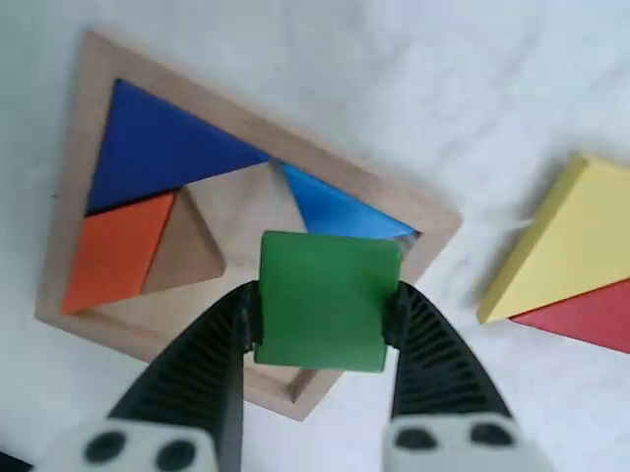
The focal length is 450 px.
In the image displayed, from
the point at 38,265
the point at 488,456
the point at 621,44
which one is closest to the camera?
the point at 488,456

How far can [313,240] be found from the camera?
12.1 cm

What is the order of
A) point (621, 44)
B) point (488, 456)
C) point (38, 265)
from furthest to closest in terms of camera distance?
point (38, 265) > point (621, 44) > point (488, 456)

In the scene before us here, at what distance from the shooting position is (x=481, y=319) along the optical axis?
0.17 meters

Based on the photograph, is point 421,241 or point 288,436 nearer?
point 421,241

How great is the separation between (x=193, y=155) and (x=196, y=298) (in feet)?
0.22

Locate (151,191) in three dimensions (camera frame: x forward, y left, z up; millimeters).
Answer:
(151, 53, 13)

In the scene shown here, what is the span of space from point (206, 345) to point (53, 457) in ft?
0.12

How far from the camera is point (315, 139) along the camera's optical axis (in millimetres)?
138

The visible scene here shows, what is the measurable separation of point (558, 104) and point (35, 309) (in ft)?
0.68

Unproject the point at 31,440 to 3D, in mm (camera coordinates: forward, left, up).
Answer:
(241, 150, -114)

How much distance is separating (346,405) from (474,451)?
151mm

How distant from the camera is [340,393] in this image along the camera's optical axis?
0.21 meters

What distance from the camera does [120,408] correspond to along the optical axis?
0.08 m

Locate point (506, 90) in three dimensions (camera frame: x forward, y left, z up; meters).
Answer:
(0.137, -0.060, 0.042)

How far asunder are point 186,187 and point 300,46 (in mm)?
61

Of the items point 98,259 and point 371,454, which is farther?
point 371,454

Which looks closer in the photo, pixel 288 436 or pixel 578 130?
pixel 578 130

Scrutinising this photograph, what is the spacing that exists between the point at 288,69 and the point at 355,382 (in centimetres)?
14.0

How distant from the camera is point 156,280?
6.76 inches

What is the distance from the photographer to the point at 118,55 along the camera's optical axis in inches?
5.16

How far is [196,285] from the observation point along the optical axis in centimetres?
18.0

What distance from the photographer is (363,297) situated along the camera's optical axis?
0.12m
